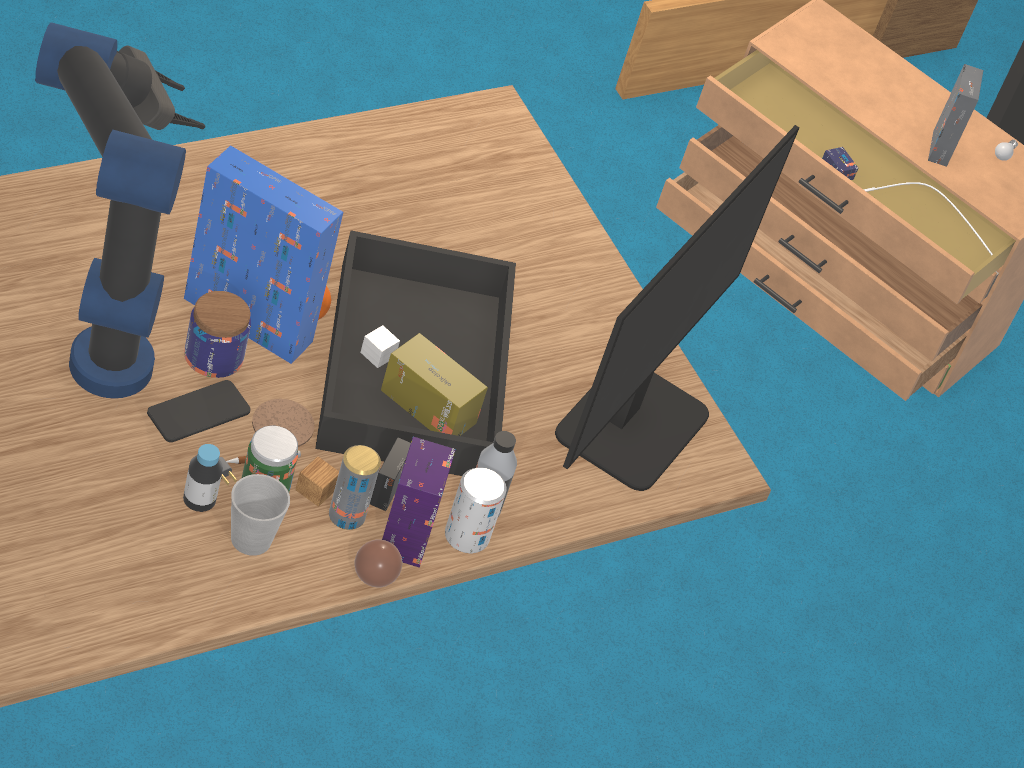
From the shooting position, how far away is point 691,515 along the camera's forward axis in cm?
385.1

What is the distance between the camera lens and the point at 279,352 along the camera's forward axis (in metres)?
3.856

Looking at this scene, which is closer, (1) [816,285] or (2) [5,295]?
(2) [5,295]

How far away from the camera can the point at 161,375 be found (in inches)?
149.25

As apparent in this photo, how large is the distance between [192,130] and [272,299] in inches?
61.19

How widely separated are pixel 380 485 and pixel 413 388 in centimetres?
19.0

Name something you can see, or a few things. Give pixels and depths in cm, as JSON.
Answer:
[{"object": "coaster", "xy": [285, 418], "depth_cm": 378.3}, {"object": "monitor", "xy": [653, 331], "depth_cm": 364.8}]

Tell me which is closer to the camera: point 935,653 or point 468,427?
point 468,427

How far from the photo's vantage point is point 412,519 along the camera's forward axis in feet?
11.771

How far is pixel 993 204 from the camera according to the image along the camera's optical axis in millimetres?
4937

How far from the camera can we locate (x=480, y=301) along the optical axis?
402.3 cm

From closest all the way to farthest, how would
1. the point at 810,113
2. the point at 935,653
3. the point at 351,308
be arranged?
the point at 351,308, the point at 935,653, the point at 810,113

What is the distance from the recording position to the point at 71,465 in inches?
143.61

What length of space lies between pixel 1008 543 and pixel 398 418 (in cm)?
165.0

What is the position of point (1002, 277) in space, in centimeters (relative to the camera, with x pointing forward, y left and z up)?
(497.3, -94.3, 20.5)

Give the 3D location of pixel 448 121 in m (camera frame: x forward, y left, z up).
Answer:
(4.280, 0.105, 0.434)

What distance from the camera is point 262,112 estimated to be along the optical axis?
17.533ft

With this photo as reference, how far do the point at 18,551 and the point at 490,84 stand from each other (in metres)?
2.287
